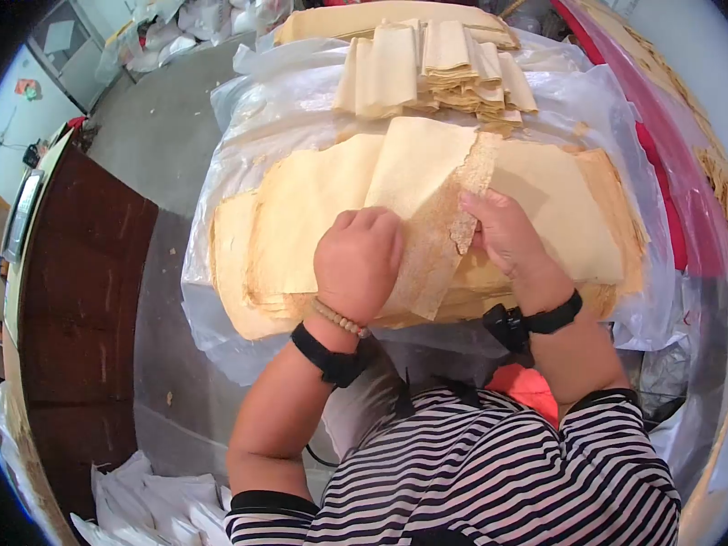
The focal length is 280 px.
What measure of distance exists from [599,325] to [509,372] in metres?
0.297

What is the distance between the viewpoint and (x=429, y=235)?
0.350 metres

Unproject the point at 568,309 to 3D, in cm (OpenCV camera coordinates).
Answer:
(23.8, 4.3, 26.1)

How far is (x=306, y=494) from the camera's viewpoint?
0.241 m

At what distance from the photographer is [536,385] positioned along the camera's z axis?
1.451ft

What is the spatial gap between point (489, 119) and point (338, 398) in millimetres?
647

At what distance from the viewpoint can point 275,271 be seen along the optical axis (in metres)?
0.414

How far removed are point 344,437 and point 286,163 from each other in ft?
1.650

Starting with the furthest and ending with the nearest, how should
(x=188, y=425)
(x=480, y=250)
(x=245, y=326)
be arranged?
(x=188, y=425) → (x=245, y=326) → (x=480, y=250)

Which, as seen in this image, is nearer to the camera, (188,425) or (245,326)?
(245,326)

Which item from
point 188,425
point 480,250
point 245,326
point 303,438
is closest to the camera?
point 303,438

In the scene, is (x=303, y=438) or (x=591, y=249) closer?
(x=303, y=438)

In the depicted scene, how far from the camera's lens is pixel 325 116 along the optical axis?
20.93 inches

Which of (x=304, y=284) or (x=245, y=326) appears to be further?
(x=245, y=326)

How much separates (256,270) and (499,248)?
35.5 cm

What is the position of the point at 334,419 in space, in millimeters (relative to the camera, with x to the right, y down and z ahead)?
(-56, 263, 455)

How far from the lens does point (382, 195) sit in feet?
1.234

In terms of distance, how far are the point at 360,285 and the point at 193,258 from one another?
1.315 ft

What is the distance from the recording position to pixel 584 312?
0.258m

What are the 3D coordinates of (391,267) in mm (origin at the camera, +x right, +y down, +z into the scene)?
(30, -6, 308)

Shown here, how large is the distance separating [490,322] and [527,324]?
2.01 inches

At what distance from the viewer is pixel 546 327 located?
0.277m

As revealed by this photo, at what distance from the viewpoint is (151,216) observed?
125.5cm
